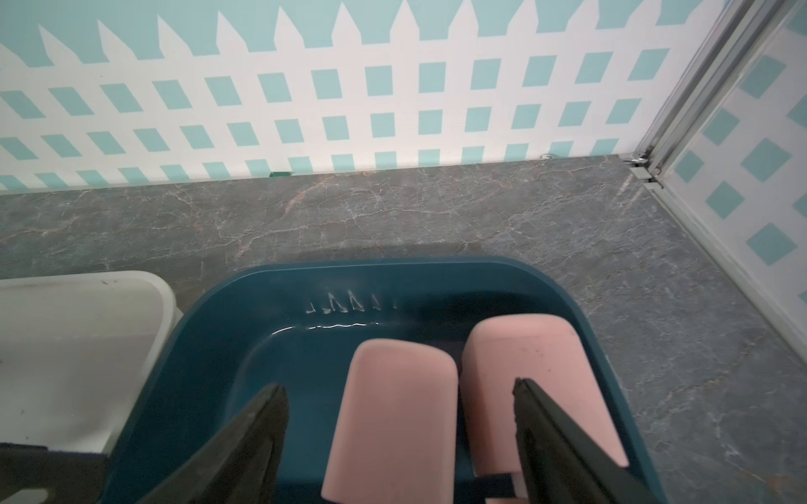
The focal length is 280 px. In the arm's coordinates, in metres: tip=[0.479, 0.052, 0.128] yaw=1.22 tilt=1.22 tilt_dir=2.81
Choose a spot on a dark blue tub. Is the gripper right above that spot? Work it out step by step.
Dark blue tub: pixel (281, 324)
Spot straight below the gripper: (404, 433)
Error right in the image ≈ -0.102 m
Error up in the image ≈ 0.085 m
Image right, in the arm's axes = (cos(yaw), sin(yaw)) = (cos(1.22), sin(1.22)) = (0.344, 0.939)
Image up, in the arm's axes = (-sin(yaw), cos(yaw)) = (-0.939, 0.344)
Move = error right × image right + error up × image up = -0.102 × (0.344, 0.939) + 0.085 × (-0.939, 0.344) = (-0.115, -0.067) m
Target = tip + move = (0.479, 0.052) + (-0.115, -0.067) = (0.364, -0.015) m
Distance to move = √((-0.115)² + (-0.067)²) = 0.133 m
Lined up (within 0.02 m)? 0.133 ≥ 0.02, so no
